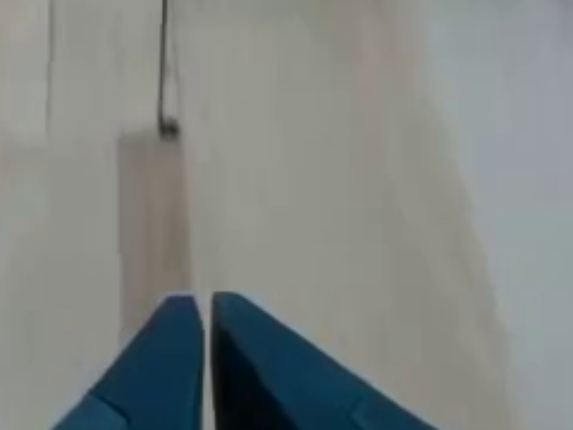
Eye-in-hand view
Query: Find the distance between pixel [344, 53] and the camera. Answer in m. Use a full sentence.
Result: Looking through the camera, pixel [344, 53] is about 0.337 m away.
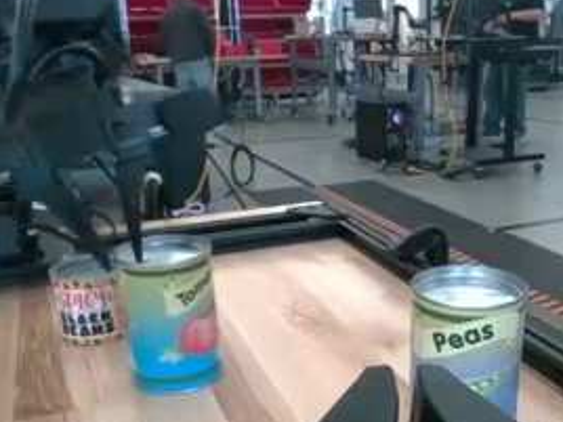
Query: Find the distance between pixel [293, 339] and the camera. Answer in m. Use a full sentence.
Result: Looking through the camera, pixel [293, 339] is about 0.565 m away.
